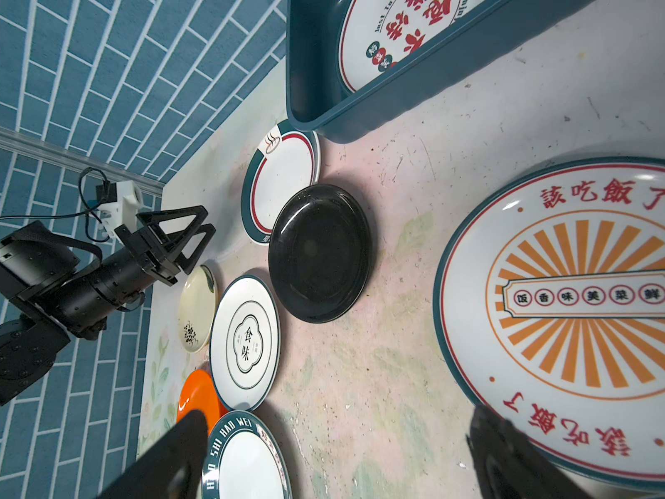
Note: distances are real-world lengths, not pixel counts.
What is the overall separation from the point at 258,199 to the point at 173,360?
38.3cm

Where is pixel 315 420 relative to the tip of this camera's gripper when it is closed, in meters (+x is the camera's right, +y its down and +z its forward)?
(-0.019, 0.128, 0.221)

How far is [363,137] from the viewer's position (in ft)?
1.129

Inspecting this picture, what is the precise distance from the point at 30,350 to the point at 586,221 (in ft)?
1.684

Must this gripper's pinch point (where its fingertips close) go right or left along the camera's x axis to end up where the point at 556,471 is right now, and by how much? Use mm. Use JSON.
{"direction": "right", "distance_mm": 56}

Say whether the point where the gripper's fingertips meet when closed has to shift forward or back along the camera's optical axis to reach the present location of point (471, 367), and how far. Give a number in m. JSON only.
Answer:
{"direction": "forward", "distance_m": 0.122}

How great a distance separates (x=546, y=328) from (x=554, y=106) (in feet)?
0.523

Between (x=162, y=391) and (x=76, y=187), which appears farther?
(x=76, y=187)

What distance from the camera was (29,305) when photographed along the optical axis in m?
0.300

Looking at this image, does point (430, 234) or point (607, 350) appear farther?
point (430, 234)

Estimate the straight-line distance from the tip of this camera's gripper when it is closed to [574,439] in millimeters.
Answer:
180

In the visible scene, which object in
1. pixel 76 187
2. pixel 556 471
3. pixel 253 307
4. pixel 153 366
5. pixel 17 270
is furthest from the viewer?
pixel 76 187

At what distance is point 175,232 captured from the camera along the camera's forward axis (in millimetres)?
374

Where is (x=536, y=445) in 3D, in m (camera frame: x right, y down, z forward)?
(0.133, 0.120, 0.177)

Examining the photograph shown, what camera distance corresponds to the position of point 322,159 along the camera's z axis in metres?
0.392

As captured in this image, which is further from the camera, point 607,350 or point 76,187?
point 76,187

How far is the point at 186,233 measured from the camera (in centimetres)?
37.9

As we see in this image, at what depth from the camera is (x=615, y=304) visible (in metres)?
0.176

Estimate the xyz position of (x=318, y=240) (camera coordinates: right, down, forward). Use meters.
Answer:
(-0.017, -0.010, 0.353)

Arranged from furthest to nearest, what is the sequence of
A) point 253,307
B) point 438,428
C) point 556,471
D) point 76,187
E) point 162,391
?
point 76,187 → point 162,391 → point 253,307 → point 438,428 → point 556,471

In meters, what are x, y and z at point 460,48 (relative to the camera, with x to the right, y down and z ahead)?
(0.102, -0.149, 0.229)

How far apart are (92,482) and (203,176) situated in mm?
680

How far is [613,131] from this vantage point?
19.6 cm

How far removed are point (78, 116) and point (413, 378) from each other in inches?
32.40

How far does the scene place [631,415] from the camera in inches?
6.37

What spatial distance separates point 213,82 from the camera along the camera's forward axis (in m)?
0.577

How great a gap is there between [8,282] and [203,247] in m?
0.198
